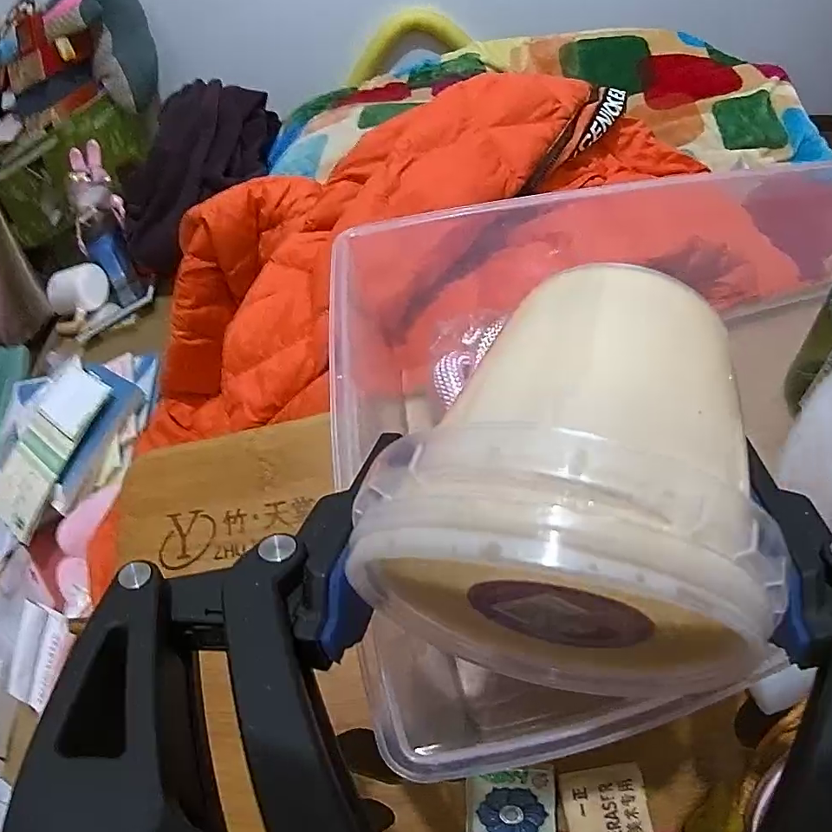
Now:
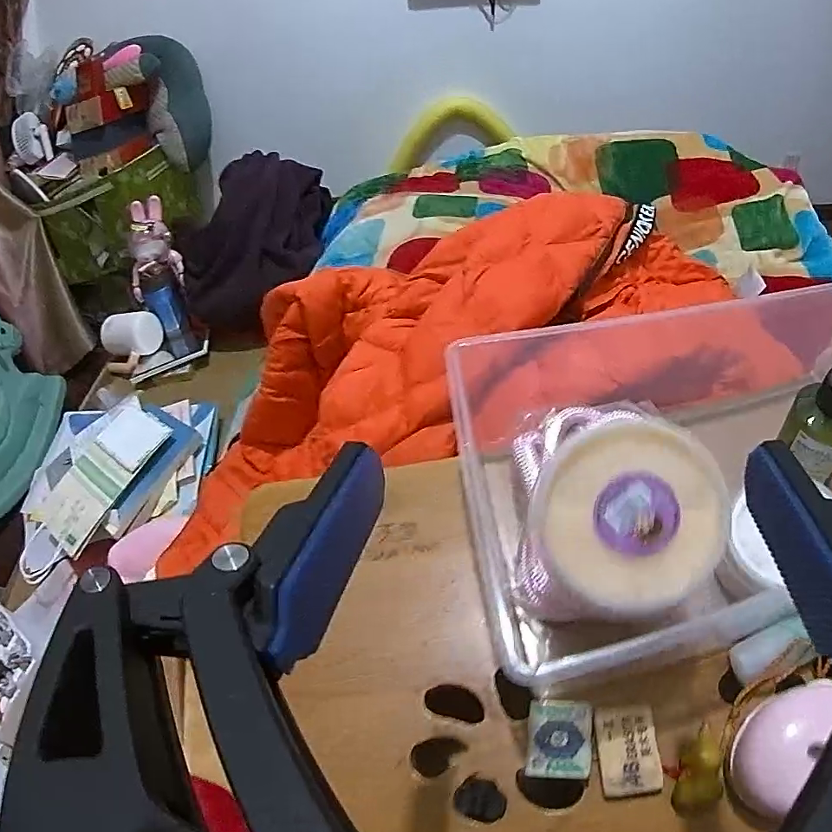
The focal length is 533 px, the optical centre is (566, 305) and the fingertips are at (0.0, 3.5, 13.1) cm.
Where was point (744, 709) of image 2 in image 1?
[769, 754]
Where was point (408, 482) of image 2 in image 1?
[304, 438]
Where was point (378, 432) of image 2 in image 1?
[282, 374]
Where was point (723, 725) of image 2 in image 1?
[740, 781]
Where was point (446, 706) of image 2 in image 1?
[360, 758]
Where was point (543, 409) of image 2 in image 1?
[481, 327]
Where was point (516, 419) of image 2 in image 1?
[439, 343]
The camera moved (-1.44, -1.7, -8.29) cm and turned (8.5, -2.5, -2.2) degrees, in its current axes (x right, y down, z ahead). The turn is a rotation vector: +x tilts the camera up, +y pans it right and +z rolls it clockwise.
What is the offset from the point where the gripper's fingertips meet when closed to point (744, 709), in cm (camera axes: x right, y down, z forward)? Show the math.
Same point in image 1: (769, 754)
Lens distortion: too large to triangulate
Estimated depth ~ 17.3 cm
Right of the camera ~ 7.8 cm
Down from the camera ~ 17.6 cm
From the fingertips = (right, down, depth) - fingertips = (7.8, 17.6, 17.3) - (0.0, 3.5, 13.1) = (7.8, 14.1, 4.2) cm
Between the fingers? no
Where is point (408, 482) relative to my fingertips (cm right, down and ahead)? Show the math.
Same point in image 1: (304, 438)
Lens distortion: too large to triangulate
Estimated depth ~ 27.1 cm
Right of the camera ~ -8.6 cm
Down from the camera ~ 9.6 cm
From the fingertips = (right, down, depth) - fingertips = (-8.6, 9.6, 27.1) - (0.0, 3.5, 13.1) = (-8.6, 6.1, 14.0) cm
Between the fingers? no
